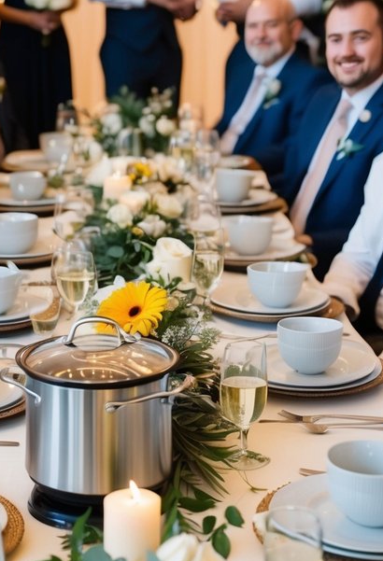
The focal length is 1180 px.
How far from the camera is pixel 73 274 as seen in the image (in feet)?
6.23

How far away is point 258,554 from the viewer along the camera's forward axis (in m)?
1.32

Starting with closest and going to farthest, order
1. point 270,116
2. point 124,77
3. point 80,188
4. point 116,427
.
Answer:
point 116,427 < point 80,188 < point 270,116 < point 124,77

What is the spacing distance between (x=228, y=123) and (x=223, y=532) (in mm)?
4061

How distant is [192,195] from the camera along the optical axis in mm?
2834

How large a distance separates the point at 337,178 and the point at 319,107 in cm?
67

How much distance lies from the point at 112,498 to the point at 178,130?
9.74ft

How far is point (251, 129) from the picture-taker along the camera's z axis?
4.65 meters

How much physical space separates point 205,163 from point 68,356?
204 centimetres

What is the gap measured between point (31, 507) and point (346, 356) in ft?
2.44

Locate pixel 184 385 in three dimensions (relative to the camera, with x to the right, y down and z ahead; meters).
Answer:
(-0.01, 0.12, 1.32)

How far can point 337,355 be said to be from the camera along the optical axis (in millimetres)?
1868

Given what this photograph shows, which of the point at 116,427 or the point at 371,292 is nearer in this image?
the point at 116,427

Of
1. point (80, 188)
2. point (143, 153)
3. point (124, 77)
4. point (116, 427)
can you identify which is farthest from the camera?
point (124, 77)

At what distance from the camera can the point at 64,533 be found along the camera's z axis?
4.42 ft

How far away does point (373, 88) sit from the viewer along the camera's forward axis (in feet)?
11.9

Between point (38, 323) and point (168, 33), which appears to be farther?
point (168, 33)

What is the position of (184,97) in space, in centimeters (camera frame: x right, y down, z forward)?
(-4, -113, 726)

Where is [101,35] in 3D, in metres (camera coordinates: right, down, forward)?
(-0.55, -1.49, 7.11)

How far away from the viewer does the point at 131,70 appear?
19.8ft

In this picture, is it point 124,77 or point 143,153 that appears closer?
point 143,153

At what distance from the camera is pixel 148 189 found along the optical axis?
2877mm

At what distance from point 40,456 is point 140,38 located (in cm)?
486
